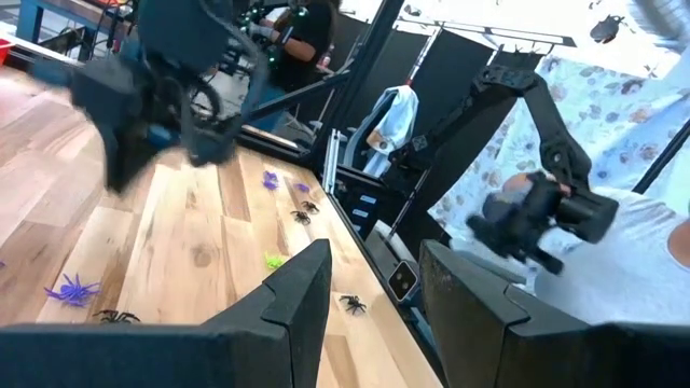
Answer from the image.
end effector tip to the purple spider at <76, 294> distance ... 279 millimetres
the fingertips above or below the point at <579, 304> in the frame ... above
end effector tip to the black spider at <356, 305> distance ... 344 millimetres
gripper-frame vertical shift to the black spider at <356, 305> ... 219 millimetres down
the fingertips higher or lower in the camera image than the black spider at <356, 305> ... higher
